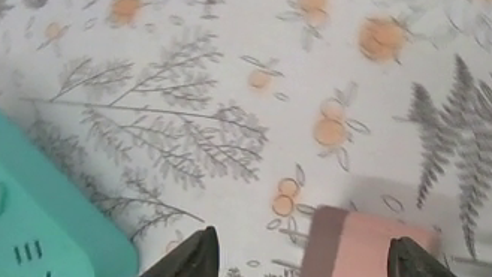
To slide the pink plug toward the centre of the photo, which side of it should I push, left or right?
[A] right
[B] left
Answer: A
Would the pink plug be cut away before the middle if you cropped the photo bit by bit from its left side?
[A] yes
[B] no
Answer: B
